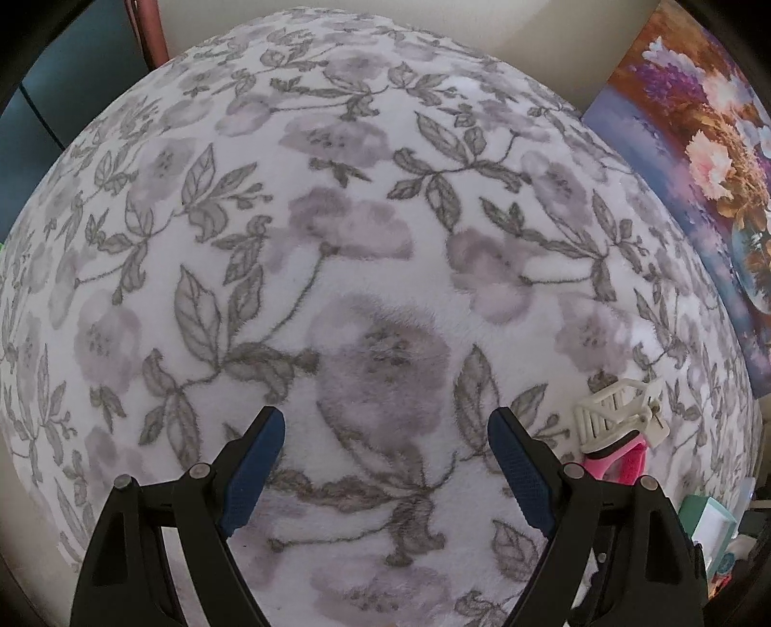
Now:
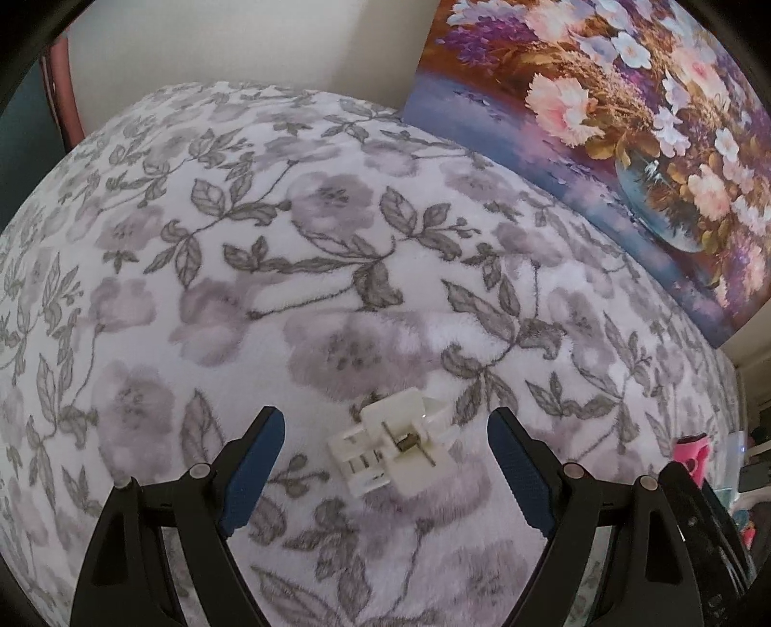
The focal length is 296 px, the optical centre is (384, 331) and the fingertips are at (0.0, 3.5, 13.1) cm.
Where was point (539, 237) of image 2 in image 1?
[678, 268]
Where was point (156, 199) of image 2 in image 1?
[367, 117]
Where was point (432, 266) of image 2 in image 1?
[629, 275]
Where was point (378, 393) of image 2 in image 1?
[603, 370]
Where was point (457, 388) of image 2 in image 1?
[639, 376]
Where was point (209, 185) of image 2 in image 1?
[437, 125]
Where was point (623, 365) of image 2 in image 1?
[708, 387]
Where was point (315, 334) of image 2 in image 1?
[580, 314]
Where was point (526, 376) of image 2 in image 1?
[666, 378]
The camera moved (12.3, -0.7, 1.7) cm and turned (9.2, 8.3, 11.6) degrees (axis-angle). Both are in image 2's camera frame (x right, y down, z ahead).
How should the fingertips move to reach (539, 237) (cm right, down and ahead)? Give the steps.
Same point in image 1: (678, 268)
Lens distortion: too large to triangulate
Depth ≈ 22.2 cm
Right of the camera ≈ 13.5 cm
Down from the camera ≈ -8.1 cm
Offset = (right, down, depth) - fingertips = (13.5, -8.1, 22.2) - (0.0, 3.5, 13.1) = (13.5, -11.6, 9.1) cm
Between the fingers? no
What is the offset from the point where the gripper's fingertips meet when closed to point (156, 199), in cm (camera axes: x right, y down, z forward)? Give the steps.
Same point in image 1: (367, 117)
Lens distortion: too large to triangulate
Depth ≈ 17.2 cm
Right of the camera ≈ -18.8 cm
Down from the camera ≈ -10.9 cm
Offset = (right, down, depth) - fingertips = (-18.8, -10.9, 17.2) - (0.0, 3.5, 13.1) = (-18.8, -14.4, 4.1) cm
Between the fingers? no
